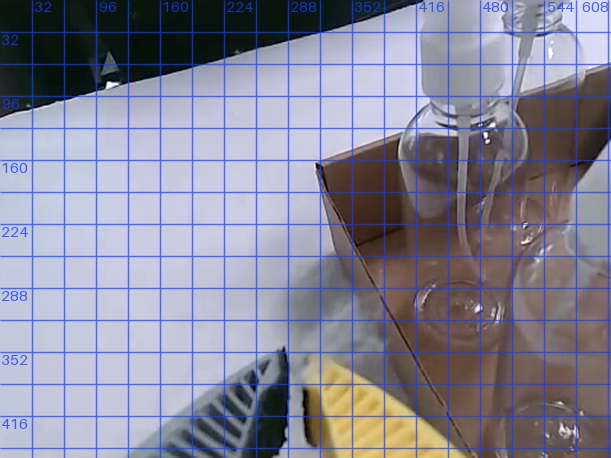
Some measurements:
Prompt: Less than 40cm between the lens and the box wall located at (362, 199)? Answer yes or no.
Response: Yes.

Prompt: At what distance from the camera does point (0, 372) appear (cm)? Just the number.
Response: 25.6

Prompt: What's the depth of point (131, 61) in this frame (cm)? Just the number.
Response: 66.6

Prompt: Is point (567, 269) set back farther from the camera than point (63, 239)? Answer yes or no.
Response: No.

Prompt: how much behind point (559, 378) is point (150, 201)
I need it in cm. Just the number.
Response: 17.9

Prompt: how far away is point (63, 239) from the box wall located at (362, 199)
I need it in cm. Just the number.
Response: 16.5

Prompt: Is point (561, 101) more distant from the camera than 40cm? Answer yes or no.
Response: No.

